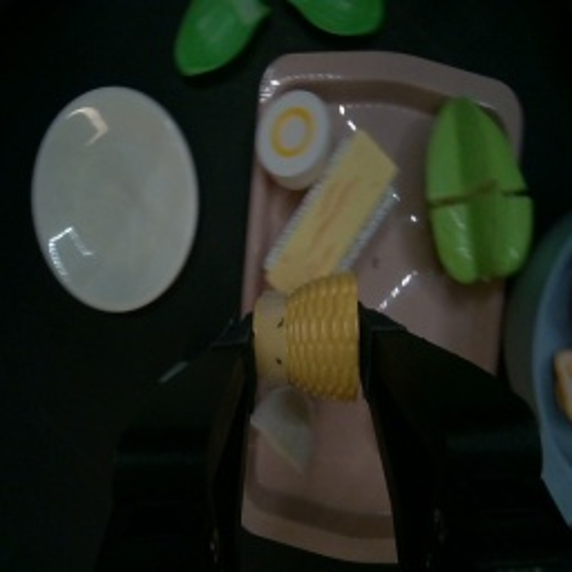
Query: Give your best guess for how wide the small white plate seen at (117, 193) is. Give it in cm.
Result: 10.8 cm
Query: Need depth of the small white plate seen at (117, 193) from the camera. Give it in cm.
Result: 22.6 cm
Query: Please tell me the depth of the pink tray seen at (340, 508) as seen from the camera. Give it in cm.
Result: 22.9 cm
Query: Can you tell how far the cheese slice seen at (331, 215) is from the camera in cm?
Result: 19.3 cm
